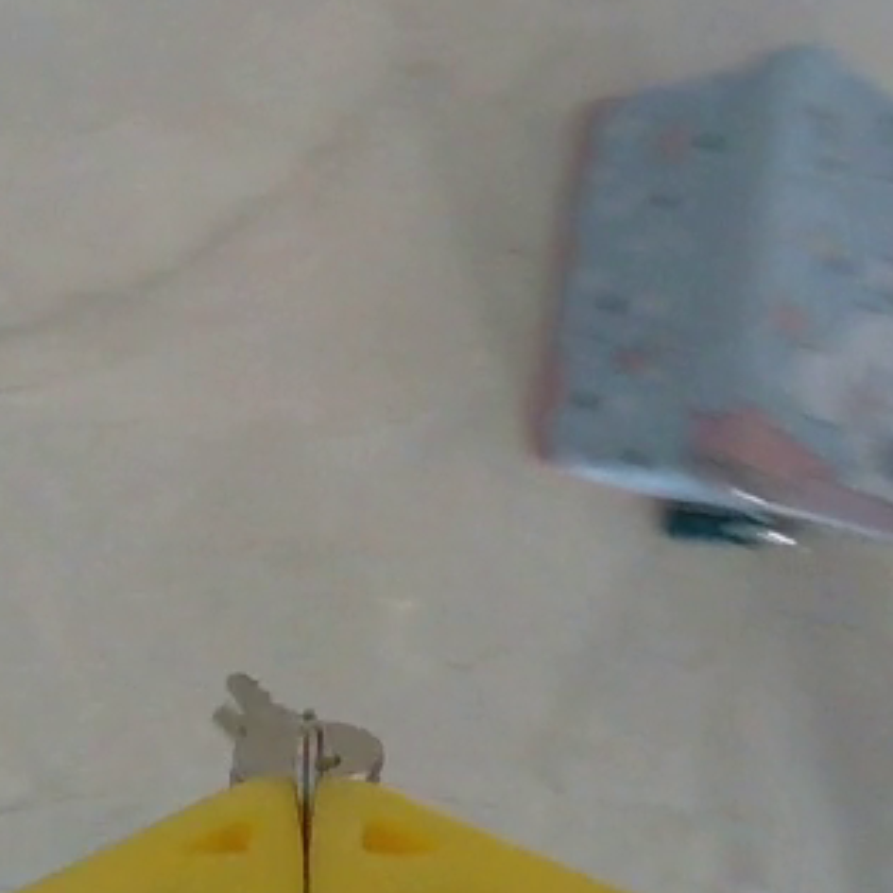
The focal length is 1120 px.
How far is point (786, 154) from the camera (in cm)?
30.2
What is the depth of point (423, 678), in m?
0.33
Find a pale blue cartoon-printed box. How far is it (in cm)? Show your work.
Location: (803, 290)
Edges: (761, 507), (847, 71)
Size in pixels = √((847 − 761)² + (507 − 71)²) = 444 px
Actual size ≈ 12.9 cm
Depth = focal length × actual size / size in pixels = 1120 × 12.9 / 444 = 32.5 cm
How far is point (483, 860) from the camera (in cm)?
7.6
